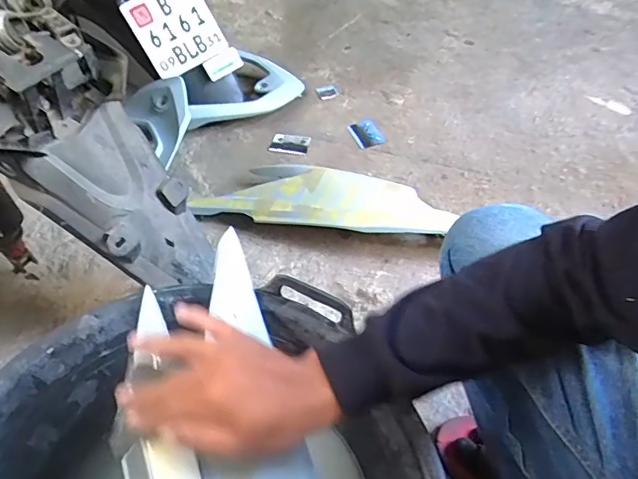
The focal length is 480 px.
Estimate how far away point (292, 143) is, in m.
1.091
